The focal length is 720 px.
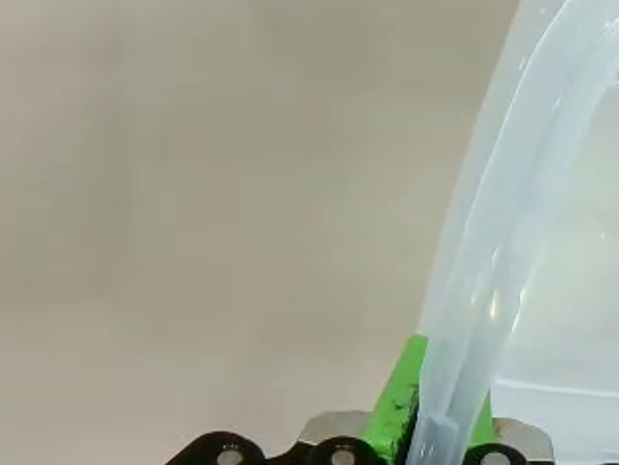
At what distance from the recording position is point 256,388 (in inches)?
15.38

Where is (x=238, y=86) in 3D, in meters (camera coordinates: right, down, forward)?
(-0.033, -0.065, 0.317)

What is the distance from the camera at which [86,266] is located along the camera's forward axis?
1.156 feet

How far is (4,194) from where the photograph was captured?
1.094ft

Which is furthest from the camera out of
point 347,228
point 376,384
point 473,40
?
point 376,384

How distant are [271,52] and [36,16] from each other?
109 mm

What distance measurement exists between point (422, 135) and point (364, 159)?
1.15 inches

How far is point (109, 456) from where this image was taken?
0.41m

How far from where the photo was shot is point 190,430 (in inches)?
15.84

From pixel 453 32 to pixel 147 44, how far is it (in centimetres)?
13.7

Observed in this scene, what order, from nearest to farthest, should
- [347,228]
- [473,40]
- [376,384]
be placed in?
[473,40] → [347,228] → [376,384]

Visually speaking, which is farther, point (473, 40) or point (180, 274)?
point (180, 274)

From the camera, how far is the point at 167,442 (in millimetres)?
406

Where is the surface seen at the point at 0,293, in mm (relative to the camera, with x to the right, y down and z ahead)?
(-164, 33, 357)

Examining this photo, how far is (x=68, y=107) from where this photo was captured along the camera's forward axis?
0.32 m

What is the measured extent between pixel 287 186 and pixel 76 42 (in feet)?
0.39

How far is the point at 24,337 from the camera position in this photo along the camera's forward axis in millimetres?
370

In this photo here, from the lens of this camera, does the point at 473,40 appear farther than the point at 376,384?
No

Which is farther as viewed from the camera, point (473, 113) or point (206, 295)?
point (206, 295)

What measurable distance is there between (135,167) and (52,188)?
4.4cm

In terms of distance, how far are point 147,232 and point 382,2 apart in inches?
6.13

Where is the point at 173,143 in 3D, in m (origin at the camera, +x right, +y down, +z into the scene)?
(-0.064, -0.041, 0.327)

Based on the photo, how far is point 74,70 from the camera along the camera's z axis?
1.015 ft
